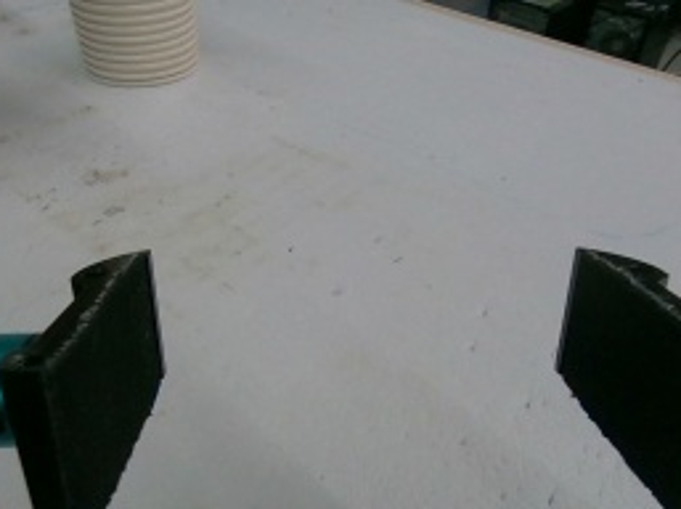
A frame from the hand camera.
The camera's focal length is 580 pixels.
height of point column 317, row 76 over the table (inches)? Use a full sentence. Relative to the table, the height of point column 317, row 76 is 0.0 inches.
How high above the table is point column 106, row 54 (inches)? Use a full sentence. Relative to the table, the height of point column 106, row 54 is 0.7 inches.
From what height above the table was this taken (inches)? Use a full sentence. The lens's height over the table is 5.9 inches.
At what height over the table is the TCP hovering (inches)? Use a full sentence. To bring its tips level with the table, the hand must descend 2.6 inches.
